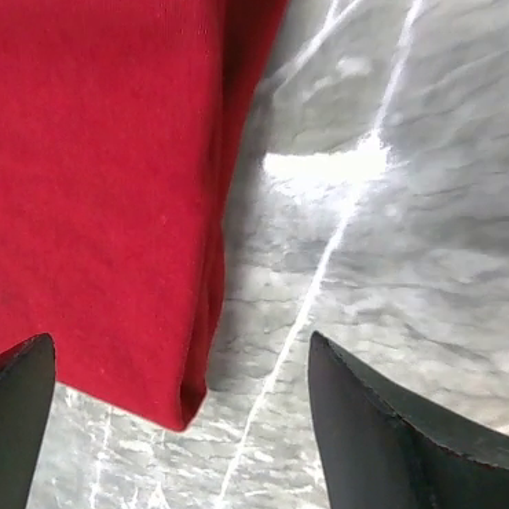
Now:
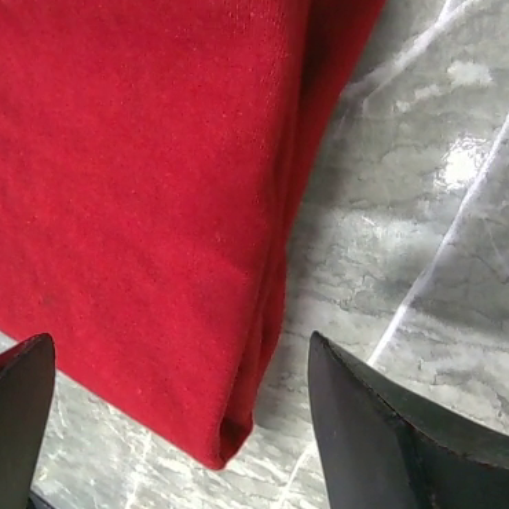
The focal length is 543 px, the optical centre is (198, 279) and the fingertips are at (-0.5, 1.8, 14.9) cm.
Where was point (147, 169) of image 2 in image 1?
[94, 166]
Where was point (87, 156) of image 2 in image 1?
[35, 159]
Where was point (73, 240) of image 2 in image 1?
[27, 238]
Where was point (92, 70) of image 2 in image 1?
[38, 82]
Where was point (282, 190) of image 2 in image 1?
[216, 174]
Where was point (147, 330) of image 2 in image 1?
[105, 312]
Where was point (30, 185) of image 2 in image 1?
out of view
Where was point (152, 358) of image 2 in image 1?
[111, 337]
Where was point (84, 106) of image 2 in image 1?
[31, 115]
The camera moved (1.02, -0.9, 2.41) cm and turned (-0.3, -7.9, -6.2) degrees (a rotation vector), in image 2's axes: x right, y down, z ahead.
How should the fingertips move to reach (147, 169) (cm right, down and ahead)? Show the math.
Same point in image 1: (94, 166)
Lens distortion: small
Without the rotation = (94, 166) rotated by (0.3, 7.9, 6.2) degrees = (183, 158)
Shift in x = 183 − 147 = 36 px
Pixels from centre = 183 − 198 = -15 px
Depth = (focal length × move right − pixels from centre × move ahead) / shift = (543 × 1.02 − (-15) × 2.41) / 36 = (553.86 − (-36.15)) / 36 = 590.01 / 36 = 16.4 cm
Right of the camera = (x − centre x) × depth / focal length = (147 − 198) × 16.4 / 543 = -1.5 cm
Down from the camera = (y − centre y) × depth / focal length = (169 − 279) × 16.4 / 543 = -3.3 cm
From the fingertips = (right, down, depth) − fingertips = (-1.5, -3.3, 16.4) − (-0.5, 1.8, 14.9) = (-1.0, -5.1, 1.5) cm
Would the fingertips close on that exact spot? no
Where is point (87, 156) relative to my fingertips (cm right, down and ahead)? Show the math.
Same point in image 1: (35, 159)
Lens distortion: small
Without the rotation = (35, 159) rotated by (0.3, 7.9, 6.2) degrees = (127, 147)
Shift in x = 127 − 87 = 40 px
Pixels from centre = 127 − 198 = -71 px
Depth = (focal length × move right − pixels from centre × move ahead) / shift = (543 × 1.02 − (-71) × 2.41) / 40 = (553.86 − (-171.11)) / 40 = 724.97 / 40 = 18.1 cm
Right of the camera = (x − centre x) × depth / focal length = (87 − 198) × 18.1 / 543 = -3.7 cm
Down from the camera = (y − centre y) × depth / focal length = (156 − 279) × 18.1 / 543 = -4.1 cm
From the fingertips = (right, down, depth) − fingertips = (-3.7, -4.1, 18.1) − (-0.5, 1.8, 14.9) = (-3.2, -5.9, 3.2) cm
Would the fingertips close on that exact spot? no
